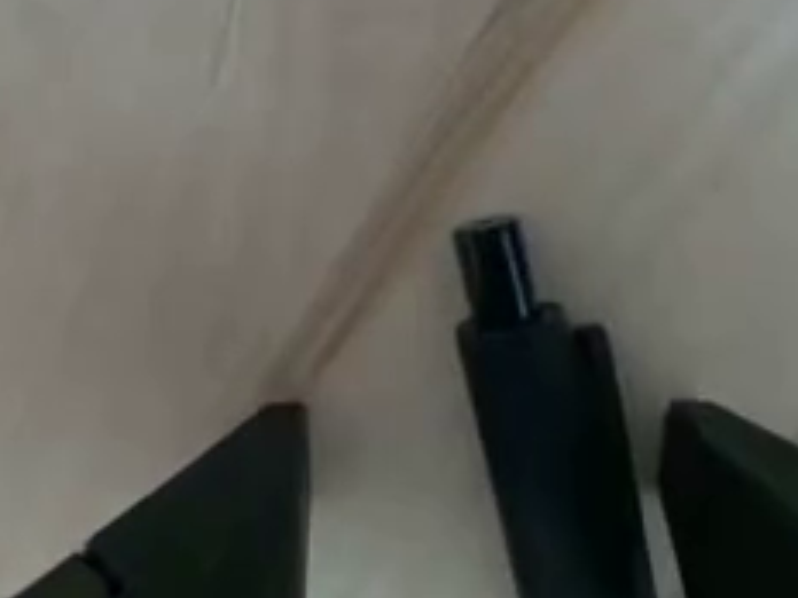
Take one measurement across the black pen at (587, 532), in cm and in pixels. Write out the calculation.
Physical size ≈ 1.1 cm
Edge pixels: (510, 551), (640, 520)
Size in the image = √((640 - 510)² + (551 - 520)²) = 134 px
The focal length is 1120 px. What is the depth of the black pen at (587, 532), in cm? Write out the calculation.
Distance from the camera = focal length × physical size / size in the image = 1120 × 1.1 / 134 = 9.2 cm
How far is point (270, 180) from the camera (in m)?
0.091
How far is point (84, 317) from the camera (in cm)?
9.4
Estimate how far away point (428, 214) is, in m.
0.091
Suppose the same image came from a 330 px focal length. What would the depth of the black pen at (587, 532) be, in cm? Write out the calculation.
Distance from the camera = focal length × physical size / size in the image = 330 × 1.1 / 134 = 2.7 cm
